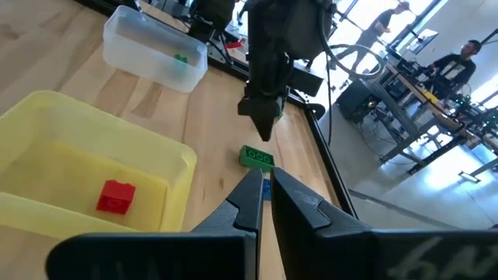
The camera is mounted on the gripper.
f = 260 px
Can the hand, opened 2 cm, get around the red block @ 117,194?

No

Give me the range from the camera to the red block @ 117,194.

Roughly 26.9 cm

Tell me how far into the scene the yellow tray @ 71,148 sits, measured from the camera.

Roughly 30.9 cm

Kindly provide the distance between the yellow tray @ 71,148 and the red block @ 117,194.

Roughly 9.9 cm

